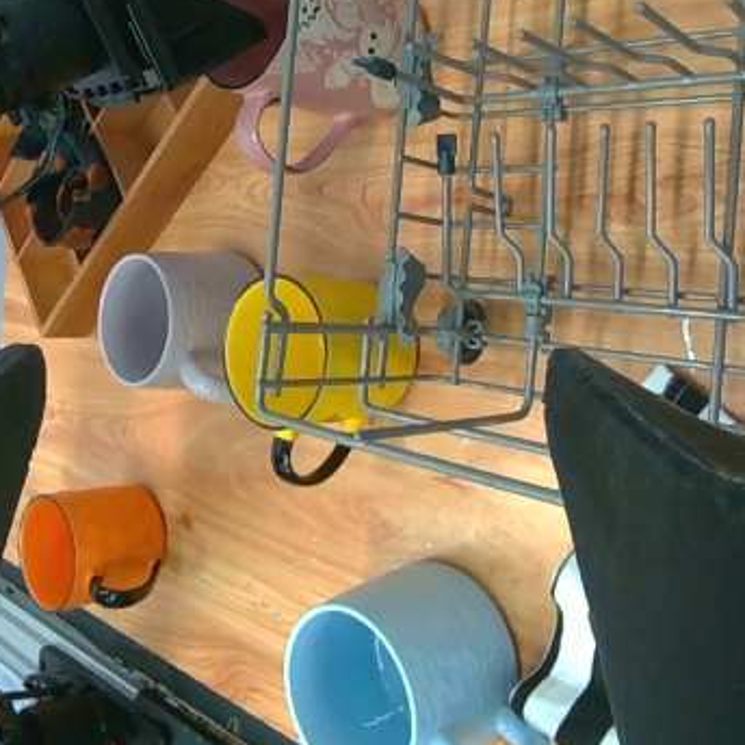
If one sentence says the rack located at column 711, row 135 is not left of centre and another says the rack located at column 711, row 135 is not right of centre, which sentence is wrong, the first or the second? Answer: the second
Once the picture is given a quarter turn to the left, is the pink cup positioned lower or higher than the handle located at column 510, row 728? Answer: lower
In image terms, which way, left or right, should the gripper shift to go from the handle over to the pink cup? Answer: left
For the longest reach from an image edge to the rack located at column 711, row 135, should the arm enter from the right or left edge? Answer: left
